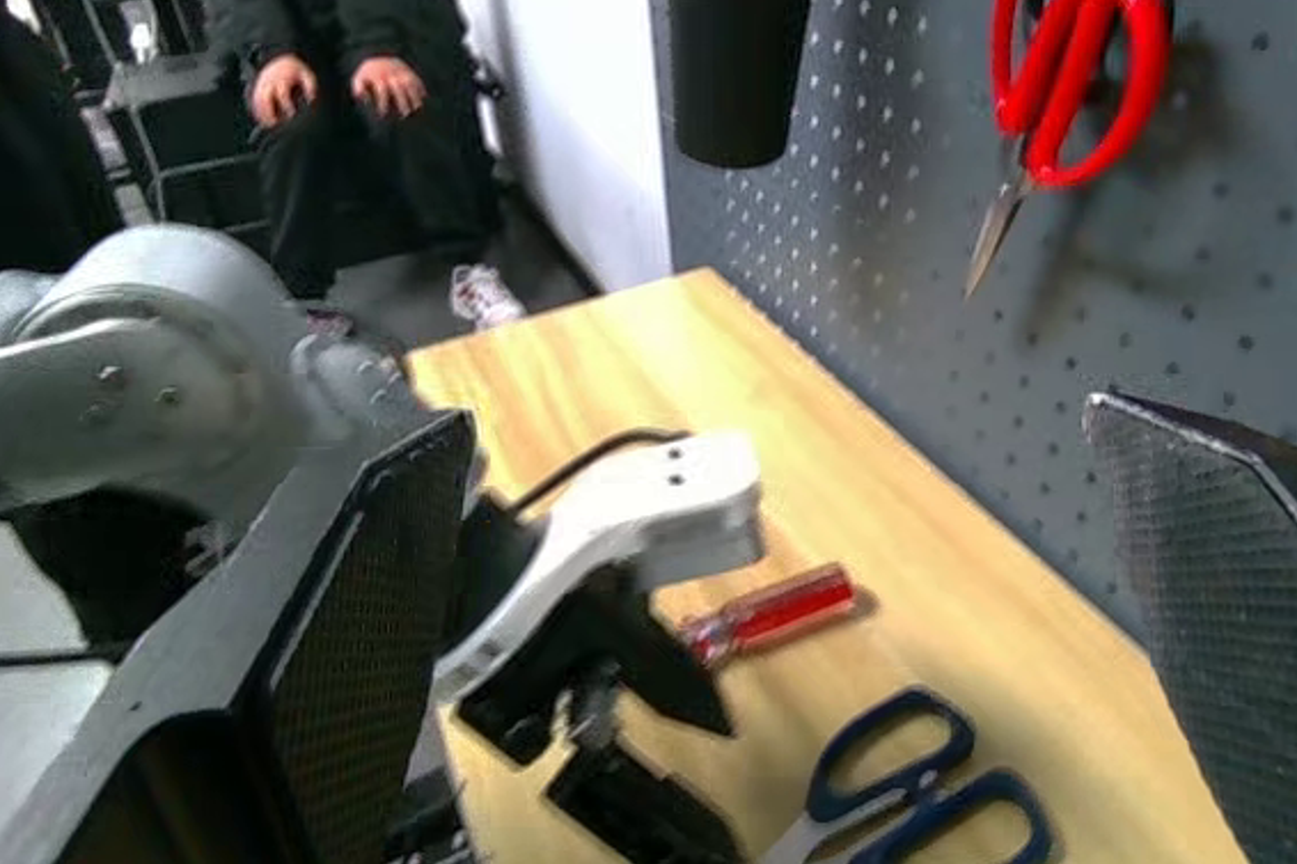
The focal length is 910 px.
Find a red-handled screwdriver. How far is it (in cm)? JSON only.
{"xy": [819, 597], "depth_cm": 44.0}
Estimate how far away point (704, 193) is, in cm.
75.9
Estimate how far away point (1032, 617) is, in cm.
42.5
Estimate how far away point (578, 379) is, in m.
0.631
